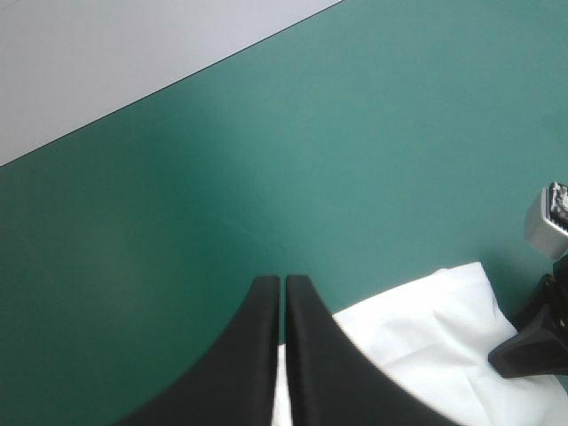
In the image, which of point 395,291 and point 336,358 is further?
point 395,291

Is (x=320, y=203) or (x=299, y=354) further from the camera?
(x=320, y=203)

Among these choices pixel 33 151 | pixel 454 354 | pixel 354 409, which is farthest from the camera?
pixel 33 151

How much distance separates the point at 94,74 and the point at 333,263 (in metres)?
0.408

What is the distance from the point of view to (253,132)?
53.3 centimetres

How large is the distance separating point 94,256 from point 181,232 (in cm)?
10.5

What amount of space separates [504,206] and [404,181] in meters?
0.100

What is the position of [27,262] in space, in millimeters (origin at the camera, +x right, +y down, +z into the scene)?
(-298, 84, 521)

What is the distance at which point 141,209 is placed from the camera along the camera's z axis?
51.9 centimetres

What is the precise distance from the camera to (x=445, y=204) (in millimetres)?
458

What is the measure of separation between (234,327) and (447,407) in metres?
0.347

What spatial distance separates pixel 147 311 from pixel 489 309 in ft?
1.102

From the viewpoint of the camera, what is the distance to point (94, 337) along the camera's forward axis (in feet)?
1.536

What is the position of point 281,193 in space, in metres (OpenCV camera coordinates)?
(0.002, 0.003, 0.494)

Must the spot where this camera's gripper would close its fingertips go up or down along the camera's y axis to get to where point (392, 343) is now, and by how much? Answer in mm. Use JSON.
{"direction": "down", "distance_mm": 108}

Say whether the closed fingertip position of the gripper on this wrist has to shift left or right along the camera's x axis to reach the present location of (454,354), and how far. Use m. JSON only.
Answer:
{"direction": "right", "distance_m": 0.151}

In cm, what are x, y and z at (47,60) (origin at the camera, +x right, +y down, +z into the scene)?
(-30.3, -17.0, 57.8)

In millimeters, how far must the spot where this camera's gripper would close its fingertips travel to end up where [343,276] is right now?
337

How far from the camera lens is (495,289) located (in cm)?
41.9

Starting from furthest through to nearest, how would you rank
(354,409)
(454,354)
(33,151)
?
1. (33,151)
2. (454,354)
3. (354,409)

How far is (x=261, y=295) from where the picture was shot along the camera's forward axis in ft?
0.335

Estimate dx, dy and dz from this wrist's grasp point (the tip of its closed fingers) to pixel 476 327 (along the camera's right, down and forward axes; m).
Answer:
(0.172, 0.090, 0.273)

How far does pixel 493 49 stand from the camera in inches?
20.46

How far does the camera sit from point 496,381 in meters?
0.369

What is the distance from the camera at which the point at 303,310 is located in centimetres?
9.5

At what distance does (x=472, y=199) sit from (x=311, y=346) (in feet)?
1.384
